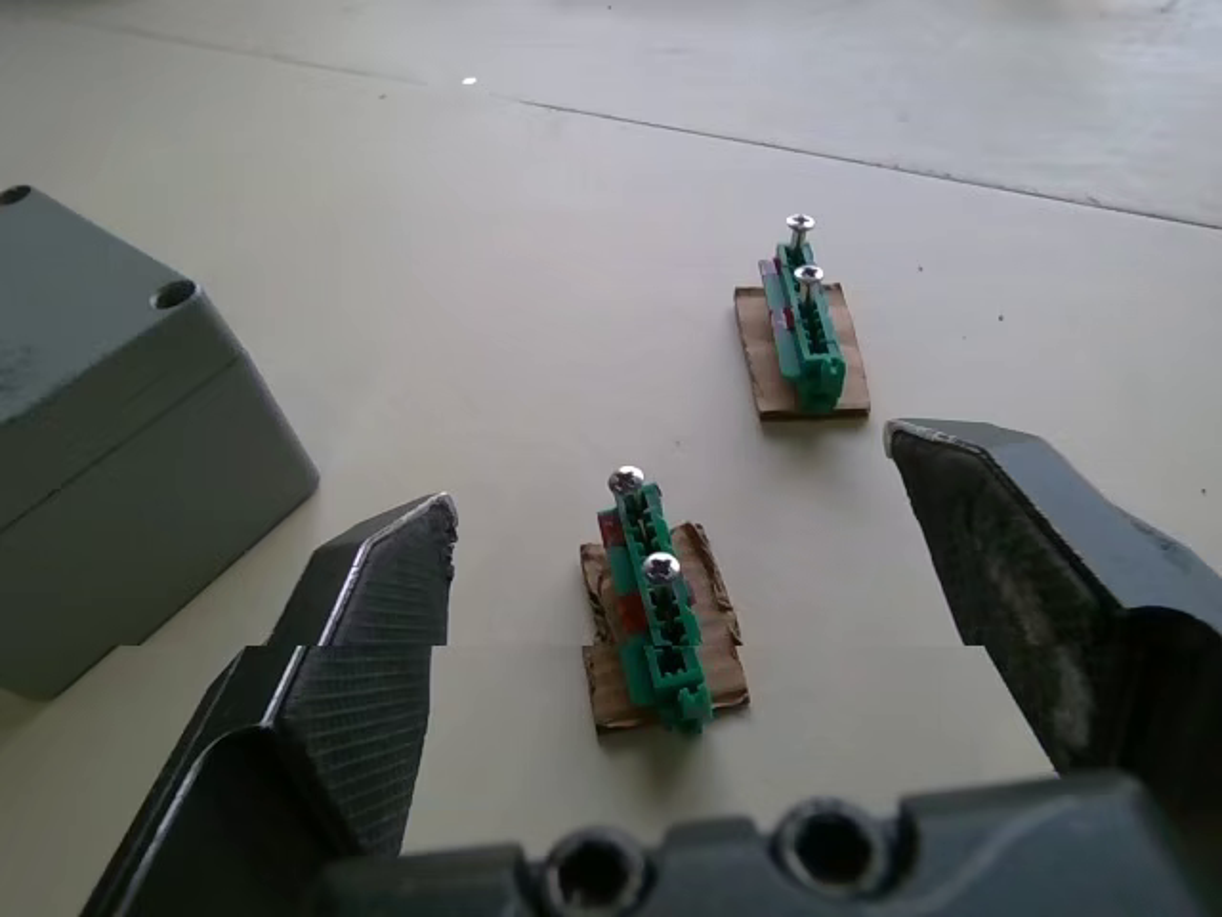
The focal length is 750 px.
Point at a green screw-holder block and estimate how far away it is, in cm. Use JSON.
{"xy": [808, 344], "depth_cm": 16.0}
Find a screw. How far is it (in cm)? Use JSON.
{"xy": [799, 220], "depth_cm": 17.6}
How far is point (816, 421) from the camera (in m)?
0.16
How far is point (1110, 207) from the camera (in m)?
0.21
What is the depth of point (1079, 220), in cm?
20.3
